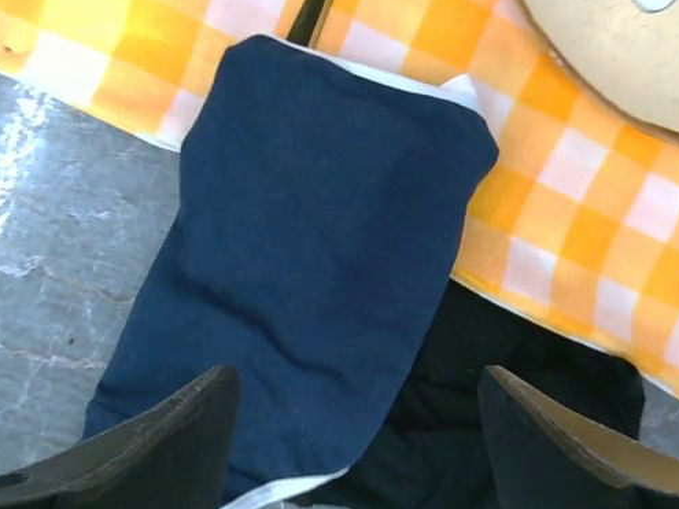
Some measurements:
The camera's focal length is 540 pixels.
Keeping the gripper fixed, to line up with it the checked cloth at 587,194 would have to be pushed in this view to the left.
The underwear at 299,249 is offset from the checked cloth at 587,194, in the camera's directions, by 0.125 meters to the left, 0.030 meters down and 0.044 meters back.
